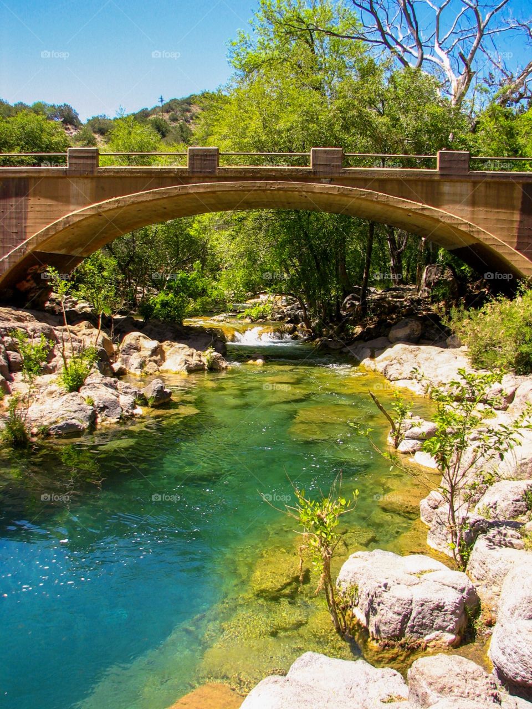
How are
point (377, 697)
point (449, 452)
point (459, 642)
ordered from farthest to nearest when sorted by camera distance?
point (449, 452) → point (459, 642) → point (377, 697)

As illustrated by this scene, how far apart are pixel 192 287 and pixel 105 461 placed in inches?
565

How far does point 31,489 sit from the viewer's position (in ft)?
24.9

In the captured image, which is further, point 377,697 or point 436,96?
point 436,96

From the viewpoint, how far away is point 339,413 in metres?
12.1

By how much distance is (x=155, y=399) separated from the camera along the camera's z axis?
40.6ft

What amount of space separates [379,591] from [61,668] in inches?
110

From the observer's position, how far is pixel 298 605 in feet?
16.6

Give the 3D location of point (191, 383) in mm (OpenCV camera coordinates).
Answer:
(-2247, 877, 15336)

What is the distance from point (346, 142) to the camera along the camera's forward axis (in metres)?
21.3

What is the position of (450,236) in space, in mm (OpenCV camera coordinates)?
(6232, -3971, 17156)

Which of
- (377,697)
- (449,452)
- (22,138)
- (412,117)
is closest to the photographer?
(377,697)

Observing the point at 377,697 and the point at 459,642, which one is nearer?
the point at 377,697

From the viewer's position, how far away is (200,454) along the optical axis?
9234 millimetres

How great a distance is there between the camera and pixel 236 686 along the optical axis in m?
4.03

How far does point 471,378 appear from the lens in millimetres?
5457

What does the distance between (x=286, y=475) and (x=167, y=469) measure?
2.01 metres

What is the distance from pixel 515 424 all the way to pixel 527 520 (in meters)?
1.04

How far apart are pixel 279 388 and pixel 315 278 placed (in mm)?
9579

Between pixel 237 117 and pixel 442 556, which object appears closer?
pixel 442 556

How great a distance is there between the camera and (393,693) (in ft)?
11.4

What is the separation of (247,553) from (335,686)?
2621mm

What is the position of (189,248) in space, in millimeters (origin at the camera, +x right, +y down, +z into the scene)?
(-4608, -6338, 30547)
